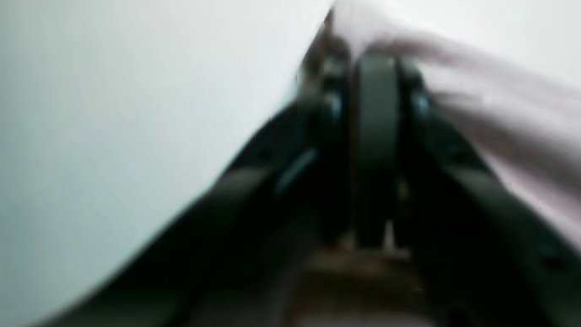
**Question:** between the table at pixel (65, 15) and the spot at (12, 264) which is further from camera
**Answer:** table at pixel (65, 15)

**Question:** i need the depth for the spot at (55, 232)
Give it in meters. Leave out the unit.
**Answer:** 0.168

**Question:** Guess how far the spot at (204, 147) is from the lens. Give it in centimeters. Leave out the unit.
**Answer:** 18.1

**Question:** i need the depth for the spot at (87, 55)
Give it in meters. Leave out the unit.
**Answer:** 0.193

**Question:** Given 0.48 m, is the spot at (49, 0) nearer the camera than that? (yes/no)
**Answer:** Yes

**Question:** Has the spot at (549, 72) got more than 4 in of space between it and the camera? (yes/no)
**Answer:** Yes

